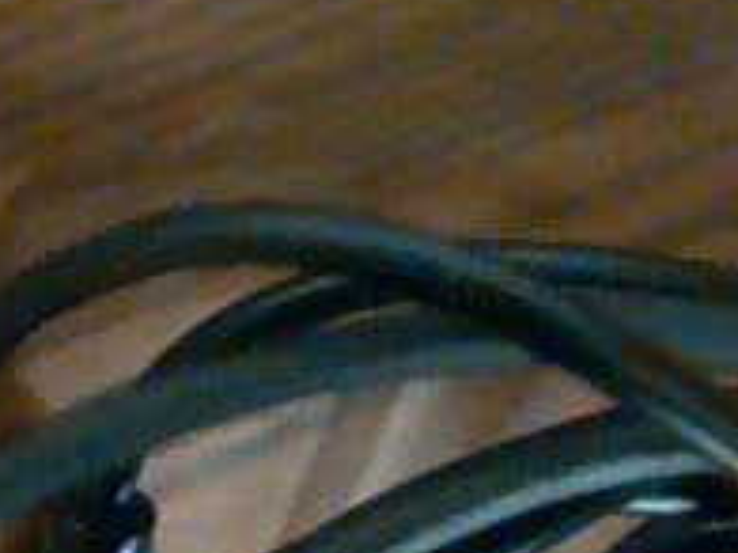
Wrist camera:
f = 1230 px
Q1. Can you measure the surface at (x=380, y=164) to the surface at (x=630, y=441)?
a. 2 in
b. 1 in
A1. b. 1 in

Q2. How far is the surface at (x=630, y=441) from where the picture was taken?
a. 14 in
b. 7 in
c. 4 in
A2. c. 4 in

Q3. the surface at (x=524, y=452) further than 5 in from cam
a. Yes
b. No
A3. b. No

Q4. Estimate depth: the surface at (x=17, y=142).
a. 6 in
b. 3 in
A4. b. 3 in

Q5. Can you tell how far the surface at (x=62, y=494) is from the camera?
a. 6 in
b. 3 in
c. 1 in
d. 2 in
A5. b. 3 in

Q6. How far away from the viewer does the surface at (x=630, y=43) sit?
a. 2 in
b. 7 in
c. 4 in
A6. c. 4 in

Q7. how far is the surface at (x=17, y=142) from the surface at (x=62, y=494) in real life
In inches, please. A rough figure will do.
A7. 1 in

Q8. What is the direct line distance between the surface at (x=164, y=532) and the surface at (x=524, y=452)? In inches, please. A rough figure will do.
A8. 1 in

